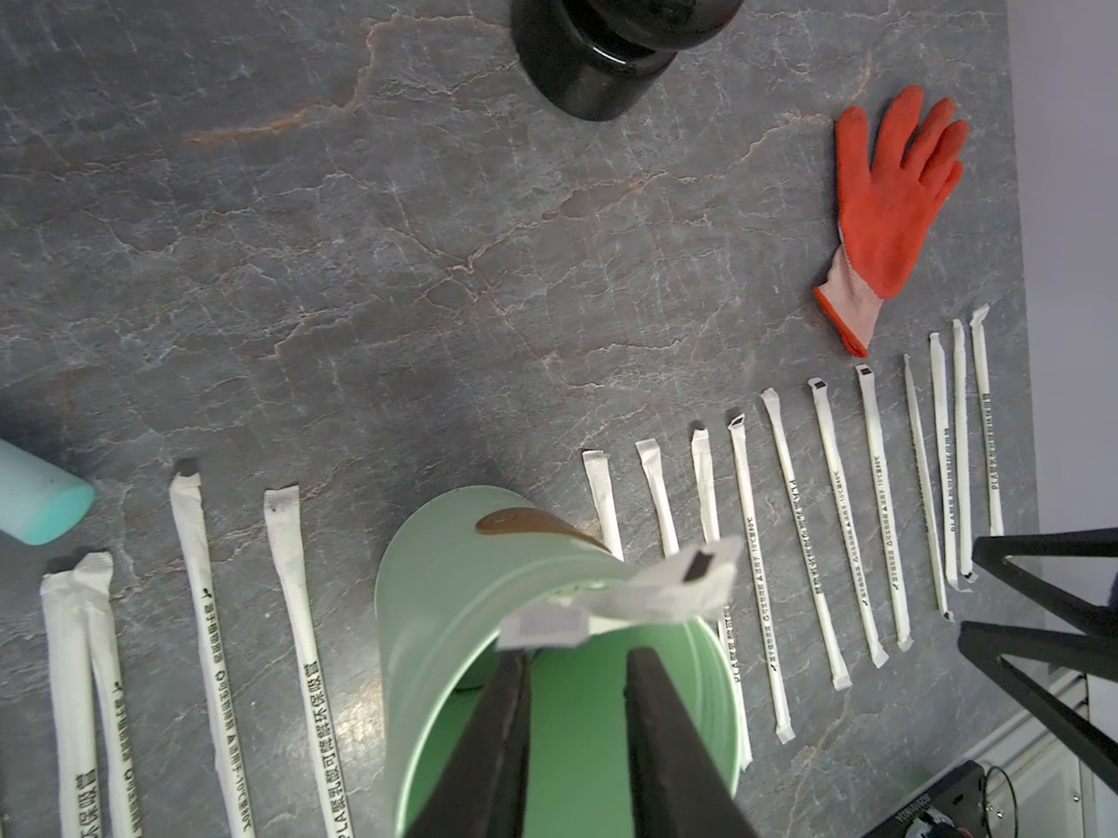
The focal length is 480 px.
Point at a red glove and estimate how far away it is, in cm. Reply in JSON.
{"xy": [891, 198], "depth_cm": 39.2}
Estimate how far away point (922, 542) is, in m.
0.430
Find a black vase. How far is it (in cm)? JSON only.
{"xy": [597, 38], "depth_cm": 23.9}
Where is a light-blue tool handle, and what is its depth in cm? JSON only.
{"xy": [20, 505], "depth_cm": 17.4}
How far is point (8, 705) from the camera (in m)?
0.198
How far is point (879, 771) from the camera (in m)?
0.408
